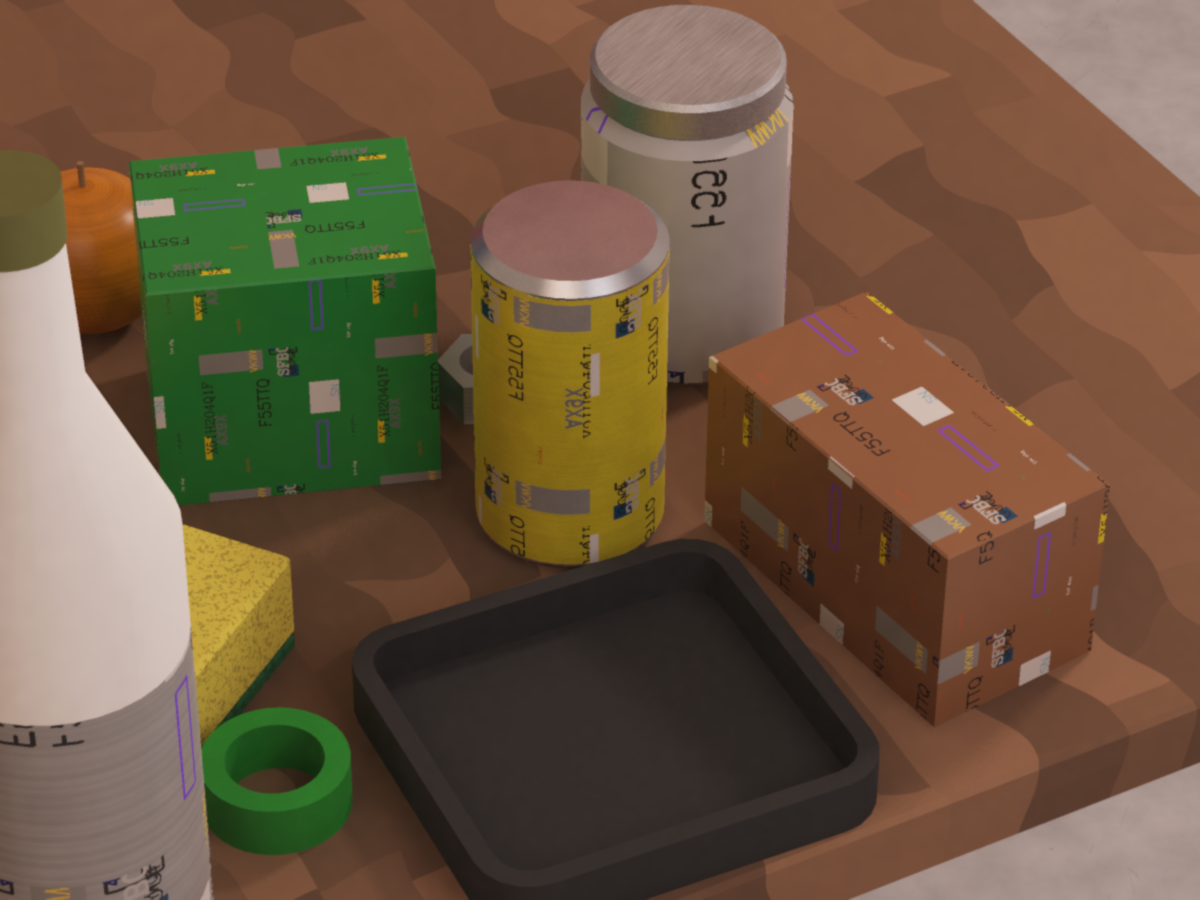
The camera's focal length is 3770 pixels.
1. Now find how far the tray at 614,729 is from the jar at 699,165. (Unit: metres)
0.21
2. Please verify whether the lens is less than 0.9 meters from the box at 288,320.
No
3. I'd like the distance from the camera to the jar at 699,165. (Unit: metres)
1.32
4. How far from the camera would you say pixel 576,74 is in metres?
1.55
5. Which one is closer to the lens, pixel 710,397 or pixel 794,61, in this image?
pixel 710,397
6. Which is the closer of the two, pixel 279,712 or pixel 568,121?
pixel 279,712
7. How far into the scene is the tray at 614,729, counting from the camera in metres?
1.23
